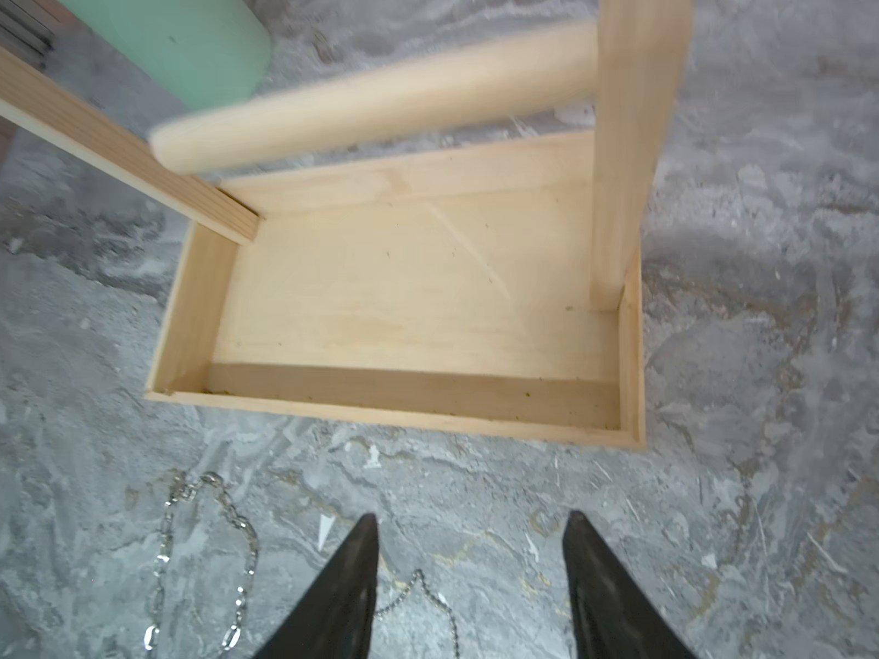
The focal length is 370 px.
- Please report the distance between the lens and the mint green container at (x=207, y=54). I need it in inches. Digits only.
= 12.2
